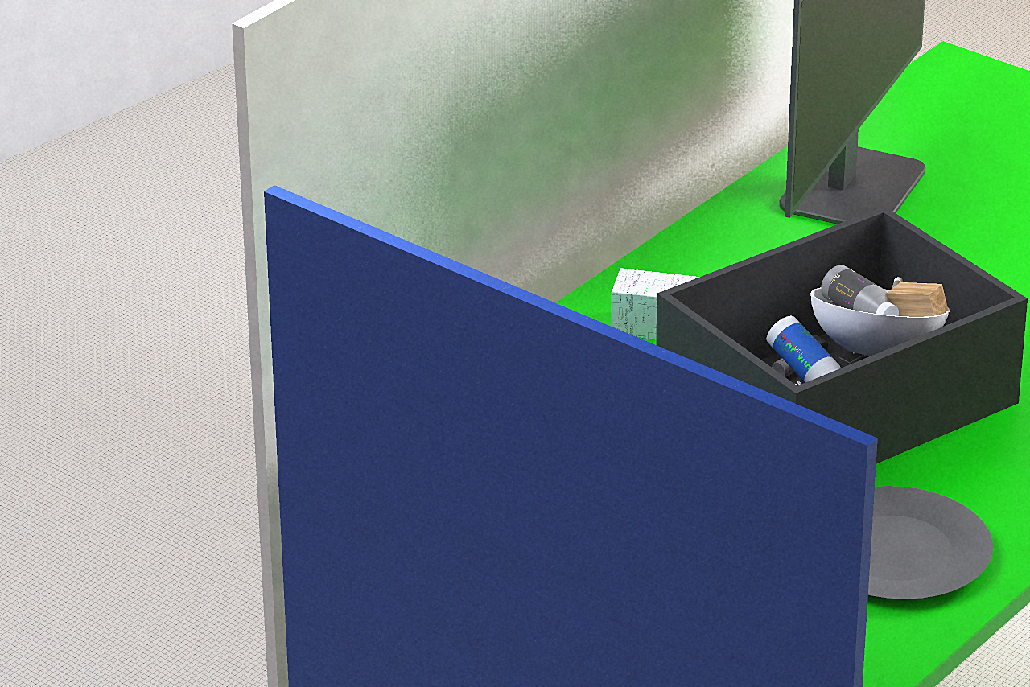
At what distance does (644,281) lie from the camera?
501.7cm

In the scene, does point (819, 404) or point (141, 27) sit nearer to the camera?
point (819, 404)

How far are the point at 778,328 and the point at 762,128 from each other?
946 millimetres

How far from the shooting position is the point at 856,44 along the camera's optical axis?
5.206 meters

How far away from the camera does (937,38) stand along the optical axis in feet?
25.480

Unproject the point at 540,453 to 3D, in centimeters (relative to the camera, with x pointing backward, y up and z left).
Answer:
(-436.8, -13.5, -3.1)

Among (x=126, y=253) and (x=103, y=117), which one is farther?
(x=103, y=117)

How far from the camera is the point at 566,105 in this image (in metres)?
5.203

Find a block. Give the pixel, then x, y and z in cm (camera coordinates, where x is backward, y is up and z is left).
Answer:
[918, 299], at (-480.0, 5.9, -54.6)

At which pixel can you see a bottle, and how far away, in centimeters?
(800, 349), 476.9 centimeters

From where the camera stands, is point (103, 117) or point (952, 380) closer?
point (952, 380)

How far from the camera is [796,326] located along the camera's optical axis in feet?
15.722

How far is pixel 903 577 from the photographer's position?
14.891 ft

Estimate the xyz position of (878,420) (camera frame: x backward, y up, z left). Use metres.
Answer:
(-4.722, -0.102, -0.483)

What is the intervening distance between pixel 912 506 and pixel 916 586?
17.6cm

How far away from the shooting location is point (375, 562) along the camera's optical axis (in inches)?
183.99

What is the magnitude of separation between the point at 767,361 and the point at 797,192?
0.925 feet

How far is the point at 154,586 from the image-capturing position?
6.096 m

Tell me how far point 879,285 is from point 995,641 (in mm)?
1115
